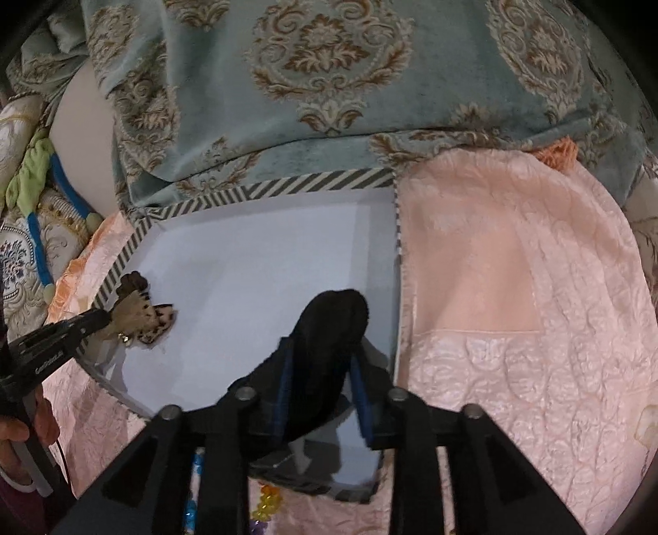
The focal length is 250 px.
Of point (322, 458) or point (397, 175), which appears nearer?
point (322, 458)

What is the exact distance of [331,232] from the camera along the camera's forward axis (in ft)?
0.686

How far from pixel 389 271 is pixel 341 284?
3.5 centimetres

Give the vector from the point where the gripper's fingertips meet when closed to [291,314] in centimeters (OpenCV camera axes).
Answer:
(-2.0, -1.4, 4.4)

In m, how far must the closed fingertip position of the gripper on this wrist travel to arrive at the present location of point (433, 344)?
0.067

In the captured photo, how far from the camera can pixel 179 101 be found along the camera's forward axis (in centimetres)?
25.5

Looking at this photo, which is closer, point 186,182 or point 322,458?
point 322,458

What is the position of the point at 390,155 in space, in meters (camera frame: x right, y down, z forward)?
(0.075, -0.130, 0.231)

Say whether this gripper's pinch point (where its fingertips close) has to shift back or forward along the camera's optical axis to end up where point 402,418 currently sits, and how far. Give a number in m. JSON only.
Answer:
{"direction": "back", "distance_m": 0.061}

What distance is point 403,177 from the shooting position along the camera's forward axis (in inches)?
8.83

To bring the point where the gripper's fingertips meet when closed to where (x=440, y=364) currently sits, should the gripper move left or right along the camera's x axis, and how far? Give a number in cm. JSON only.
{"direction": "right", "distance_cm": 6.9}

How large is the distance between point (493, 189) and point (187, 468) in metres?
0.280

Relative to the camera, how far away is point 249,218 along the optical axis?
0.843ft

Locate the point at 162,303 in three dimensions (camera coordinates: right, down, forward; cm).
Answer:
(-15.8, 2.3, 22.1)

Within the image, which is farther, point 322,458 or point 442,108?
point 442,108

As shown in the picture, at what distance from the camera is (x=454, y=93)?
189 millimetres

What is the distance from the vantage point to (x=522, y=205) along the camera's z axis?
0.170m

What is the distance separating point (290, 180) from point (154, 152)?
11.80 inches

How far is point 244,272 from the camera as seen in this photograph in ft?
0.694

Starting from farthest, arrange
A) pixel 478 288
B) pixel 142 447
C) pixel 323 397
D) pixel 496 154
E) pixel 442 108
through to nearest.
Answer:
pixel 442 108, pixel 496 154, pixel 478 288, pixel 323 397, pixel 142 447

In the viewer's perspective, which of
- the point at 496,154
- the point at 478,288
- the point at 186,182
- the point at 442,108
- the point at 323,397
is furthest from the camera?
the point at 186,182

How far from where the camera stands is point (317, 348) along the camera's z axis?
0.365ft

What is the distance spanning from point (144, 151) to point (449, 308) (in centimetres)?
47.9

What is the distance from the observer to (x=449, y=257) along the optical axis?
16.5 cm

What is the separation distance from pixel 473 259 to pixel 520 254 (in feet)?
0.152

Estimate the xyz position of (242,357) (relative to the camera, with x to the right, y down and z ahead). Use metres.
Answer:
(-0.053, 0.053, 0.164)

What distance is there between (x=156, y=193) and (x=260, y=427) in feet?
1.448
